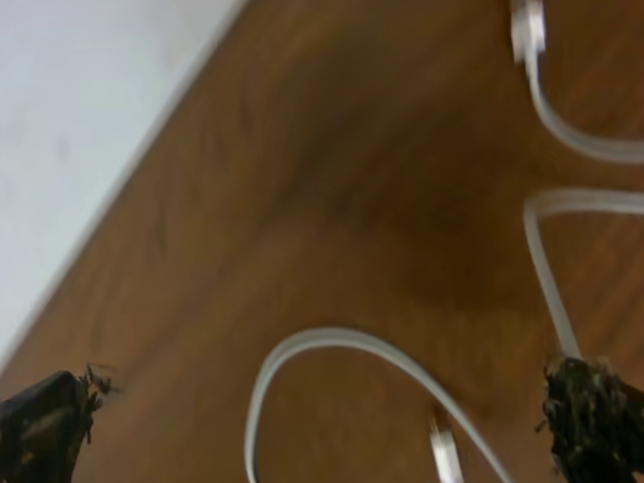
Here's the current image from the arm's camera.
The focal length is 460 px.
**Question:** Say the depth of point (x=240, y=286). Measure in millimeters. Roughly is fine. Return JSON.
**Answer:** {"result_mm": 240}

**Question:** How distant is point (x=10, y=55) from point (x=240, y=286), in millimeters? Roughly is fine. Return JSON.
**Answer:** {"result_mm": 156}

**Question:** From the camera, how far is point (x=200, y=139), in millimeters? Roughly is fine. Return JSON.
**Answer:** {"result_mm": 272}

